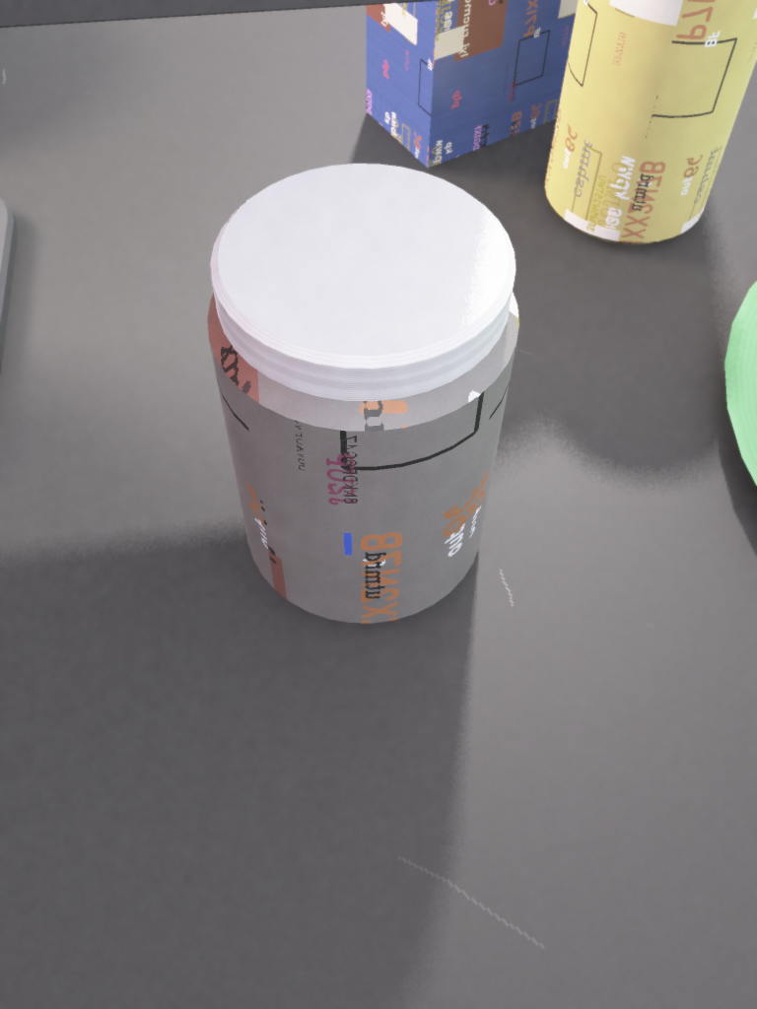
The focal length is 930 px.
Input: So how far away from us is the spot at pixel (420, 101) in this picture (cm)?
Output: 42.7 cm or so.
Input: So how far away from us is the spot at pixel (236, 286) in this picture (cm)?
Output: 21.9 cm or so.
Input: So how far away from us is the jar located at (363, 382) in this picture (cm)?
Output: 21.1 cm or so.
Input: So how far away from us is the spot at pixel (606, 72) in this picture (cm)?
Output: 35.7 cm or so.
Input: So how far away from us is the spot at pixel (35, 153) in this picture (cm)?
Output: 45.2 cm or so.
